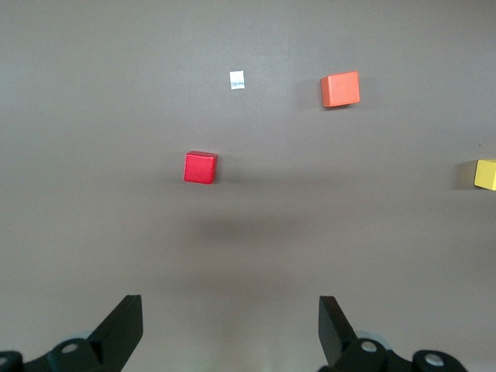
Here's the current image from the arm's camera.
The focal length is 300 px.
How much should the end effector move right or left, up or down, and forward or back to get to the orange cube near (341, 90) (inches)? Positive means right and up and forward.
[+6.2, +7.7, +13.5]
